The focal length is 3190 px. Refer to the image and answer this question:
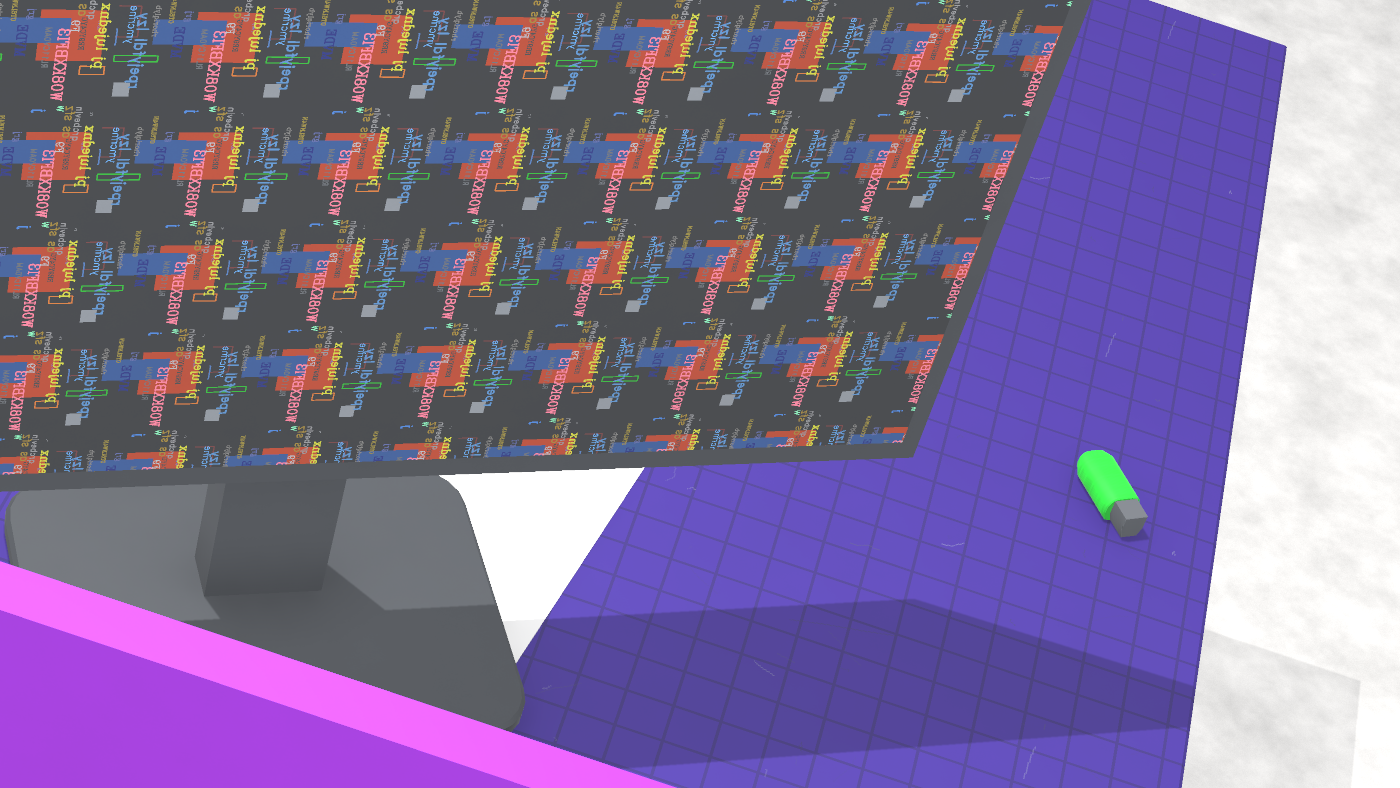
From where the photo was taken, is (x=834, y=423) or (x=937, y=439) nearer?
(x=834, y=423)

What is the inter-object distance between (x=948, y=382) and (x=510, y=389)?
37.5 centimetres

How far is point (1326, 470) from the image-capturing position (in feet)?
9.811

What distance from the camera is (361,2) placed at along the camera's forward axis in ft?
4.021

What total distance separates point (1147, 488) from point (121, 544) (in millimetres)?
547

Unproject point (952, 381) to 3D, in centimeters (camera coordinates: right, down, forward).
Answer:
(13.5, -0.7, 170.8)

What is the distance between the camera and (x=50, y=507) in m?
1.473

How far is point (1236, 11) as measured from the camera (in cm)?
353.8

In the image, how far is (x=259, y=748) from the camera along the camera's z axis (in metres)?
1.042

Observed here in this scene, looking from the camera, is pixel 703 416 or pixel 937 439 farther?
pixel 937 439

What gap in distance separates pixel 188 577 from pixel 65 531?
0.199 feet

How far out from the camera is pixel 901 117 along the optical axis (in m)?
1.350

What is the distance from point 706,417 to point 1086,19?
645 millimetres

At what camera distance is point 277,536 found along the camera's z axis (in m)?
1.440

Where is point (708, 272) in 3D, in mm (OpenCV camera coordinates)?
(4, -53, 1383)

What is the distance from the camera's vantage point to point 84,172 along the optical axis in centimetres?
124.6

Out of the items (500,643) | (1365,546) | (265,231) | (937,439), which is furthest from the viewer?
(1365,546)
